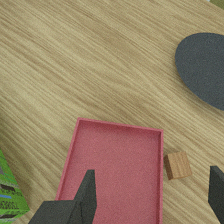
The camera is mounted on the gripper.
lateral correction for the block located at (x=177, y=165) ... right
approach-axis distance from the fingertips to the block located at (x=177, y=165) ... 17.0 cm
